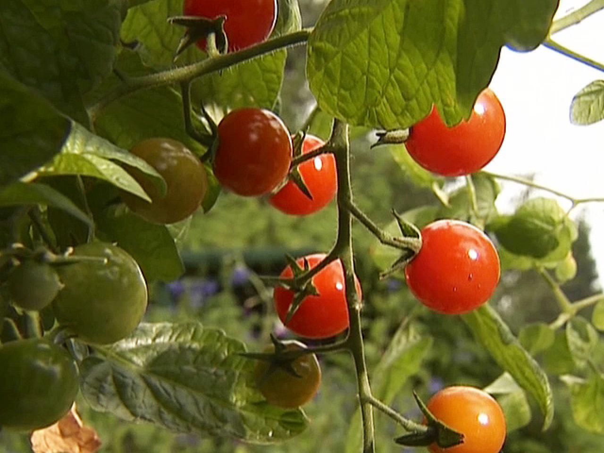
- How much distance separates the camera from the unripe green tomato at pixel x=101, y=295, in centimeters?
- 30.7 centimeters
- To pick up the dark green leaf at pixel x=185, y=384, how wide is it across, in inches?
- 1.3 inches
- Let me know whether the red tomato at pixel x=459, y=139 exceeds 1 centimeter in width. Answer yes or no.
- yes
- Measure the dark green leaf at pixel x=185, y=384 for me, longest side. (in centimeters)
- 6.9 centimeters
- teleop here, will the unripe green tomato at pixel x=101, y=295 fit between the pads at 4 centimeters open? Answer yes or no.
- yes
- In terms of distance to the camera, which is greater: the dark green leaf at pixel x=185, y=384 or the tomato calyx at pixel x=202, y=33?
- the dark green leaf
